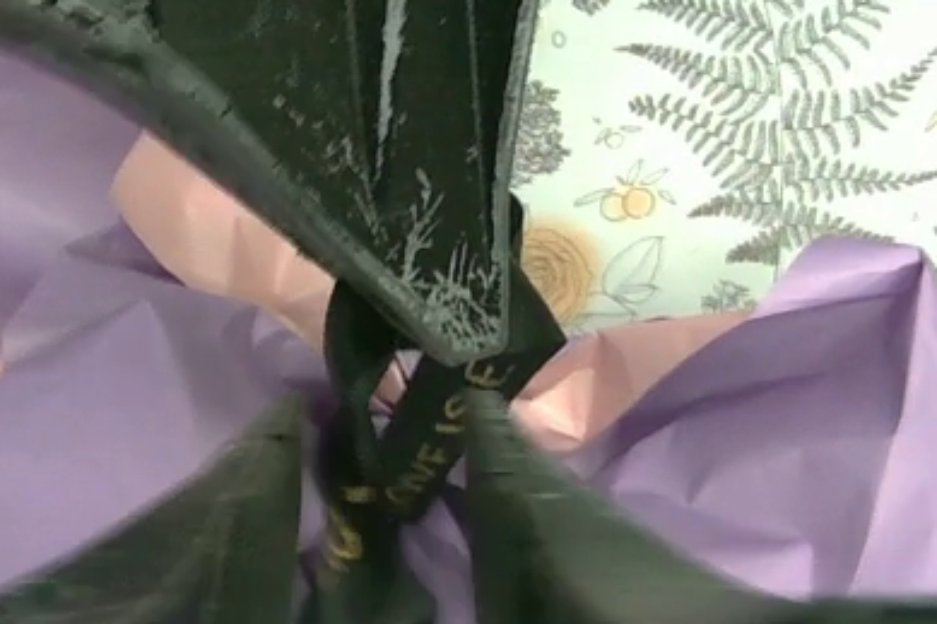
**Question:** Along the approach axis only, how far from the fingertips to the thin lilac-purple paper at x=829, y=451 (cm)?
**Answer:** ~2.5 cm

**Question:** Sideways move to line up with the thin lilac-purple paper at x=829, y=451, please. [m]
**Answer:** 0.098 m right

